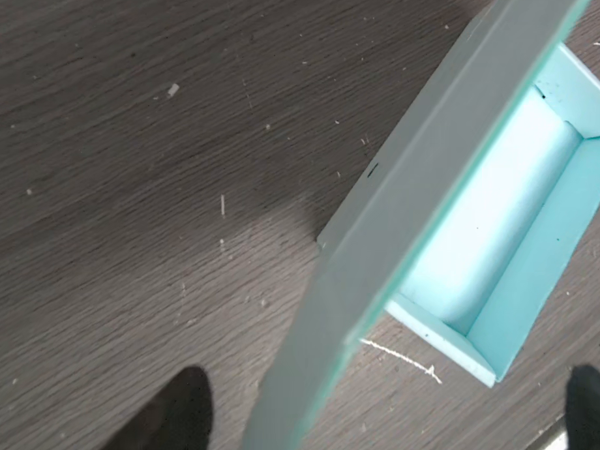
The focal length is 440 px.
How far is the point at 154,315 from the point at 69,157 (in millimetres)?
78

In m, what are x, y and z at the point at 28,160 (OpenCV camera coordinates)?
(-0.117, -0.029, 0.219)

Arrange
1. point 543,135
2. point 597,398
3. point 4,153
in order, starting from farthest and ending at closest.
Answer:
point 543,135 → point 4,153 → point 597,398

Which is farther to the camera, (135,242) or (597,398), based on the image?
(135,242)

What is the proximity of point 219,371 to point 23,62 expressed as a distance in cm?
16.0

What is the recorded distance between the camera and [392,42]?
227mm

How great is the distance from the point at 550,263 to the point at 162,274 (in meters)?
0.197

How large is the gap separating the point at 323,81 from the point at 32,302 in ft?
0.531

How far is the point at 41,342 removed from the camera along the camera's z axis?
229 mm

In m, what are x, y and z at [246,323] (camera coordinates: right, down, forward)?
(-0.023, 0.043, 0.237)

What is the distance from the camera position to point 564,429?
0.265 metres

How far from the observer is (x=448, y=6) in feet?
0.748

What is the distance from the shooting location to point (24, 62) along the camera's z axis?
213 mm

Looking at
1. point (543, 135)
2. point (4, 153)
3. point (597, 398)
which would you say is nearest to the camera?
point (597, 398)

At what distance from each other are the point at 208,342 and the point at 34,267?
0.082m

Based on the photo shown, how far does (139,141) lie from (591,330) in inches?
11.00

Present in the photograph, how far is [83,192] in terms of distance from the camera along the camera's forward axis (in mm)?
222

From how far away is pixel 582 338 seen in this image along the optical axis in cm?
26.0

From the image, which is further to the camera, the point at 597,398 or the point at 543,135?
the point at 543,135

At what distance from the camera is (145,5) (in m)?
0.214

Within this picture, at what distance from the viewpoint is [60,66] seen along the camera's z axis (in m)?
0.215

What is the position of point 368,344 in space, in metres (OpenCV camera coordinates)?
(0.039, 0.058, 0.245)

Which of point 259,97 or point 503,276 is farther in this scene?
point 503,276
